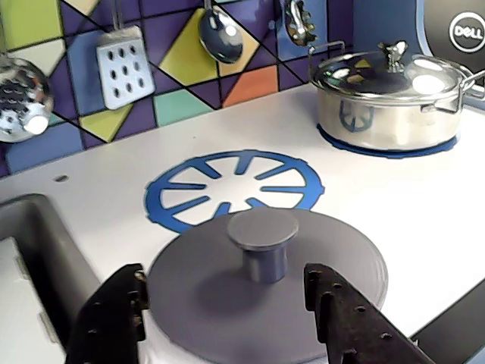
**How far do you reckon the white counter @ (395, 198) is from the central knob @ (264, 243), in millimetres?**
101

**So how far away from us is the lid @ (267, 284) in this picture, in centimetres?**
19.0

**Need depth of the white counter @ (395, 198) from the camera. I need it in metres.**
0.253

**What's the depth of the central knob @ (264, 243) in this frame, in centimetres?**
17.9

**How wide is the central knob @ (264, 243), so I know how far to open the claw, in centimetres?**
2.3

